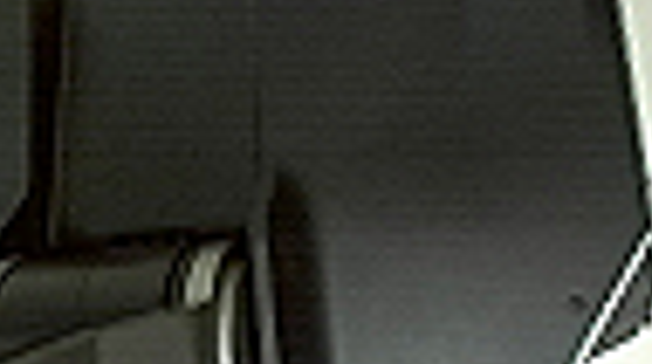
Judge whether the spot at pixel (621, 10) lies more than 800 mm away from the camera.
nope
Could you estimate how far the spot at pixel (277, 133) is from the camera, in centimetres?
Roughly 41.6 cm.
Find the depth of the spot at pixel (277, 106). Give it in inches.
Somewhere near 16.5 in.
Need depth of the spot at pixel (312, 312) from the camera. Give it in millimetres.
Somewhere near 397 mm.
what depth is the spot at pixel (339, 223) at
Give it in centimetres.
It's 40.5 cm away.
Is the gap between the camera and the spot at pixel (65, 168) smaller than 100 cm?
yep
